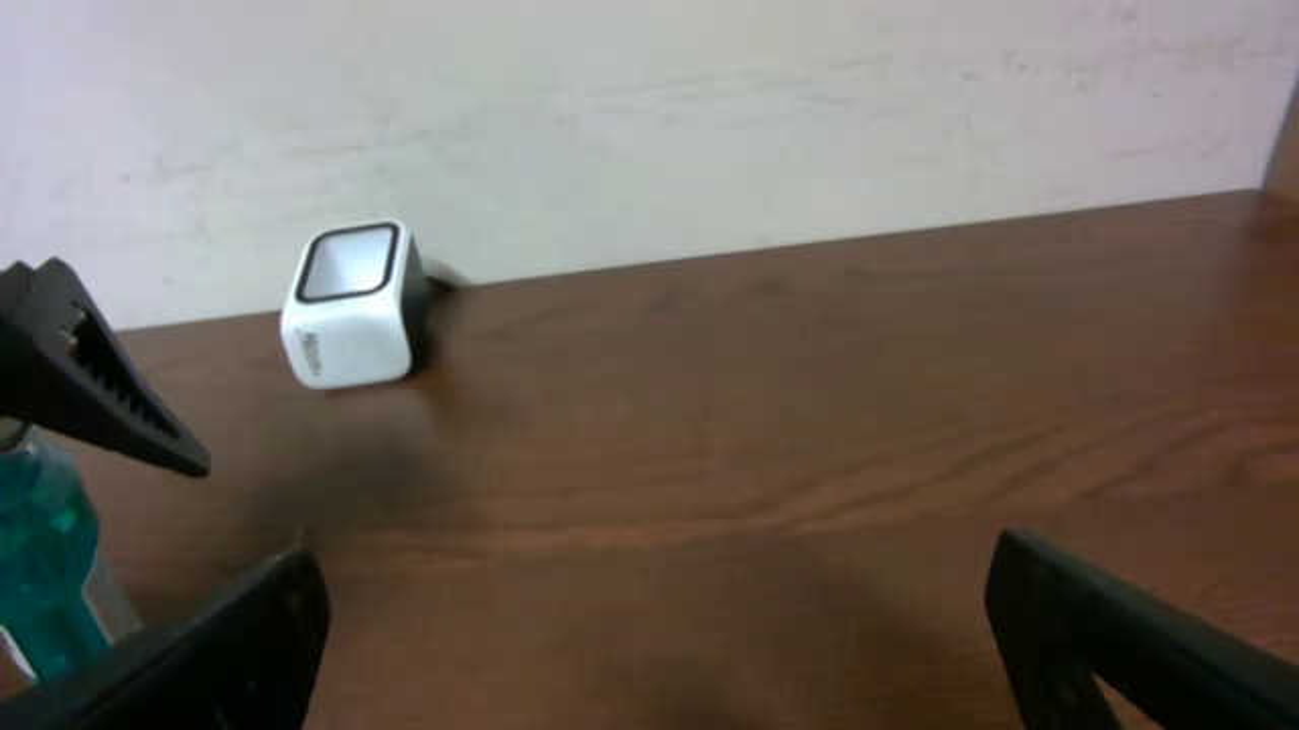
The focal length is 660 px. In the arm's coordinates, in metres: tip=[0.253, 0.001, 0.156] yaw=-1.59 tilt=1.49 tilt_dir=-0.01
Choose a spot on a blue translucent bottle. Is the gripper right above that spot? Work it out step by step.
Blue translucent bottle: at (65, 607)
Spot straight below the gripper: below the picture
Error right in the picture ≈ -0.204 m
Error up in the picture ≈ 0.082 m
Picture right, in the arm's axes = (cos(yaw), sin(yaw)) = (cos(-1.59), sin(-1.59)) = (-0.019, -1.000)
Picture up, in the arm's axes = (-sin(yaw), cos(yaw)) = (1.000, -0.019)
Move = error right × picture right + error up × picture up = -0.204 × (-0.019, -1.000) + 0.082 × (1.000, -0.019) = (0.086, 0.202) m
Target = tip + move = (0.253, 0.001) + (0.086, 0.202) = (0.339, 0.203) m
Length of the move = √(0.086² + 0.202²) = 0.220 m
Lined up (within 0.02 m)? 0.220 ≥ 0.02, so no
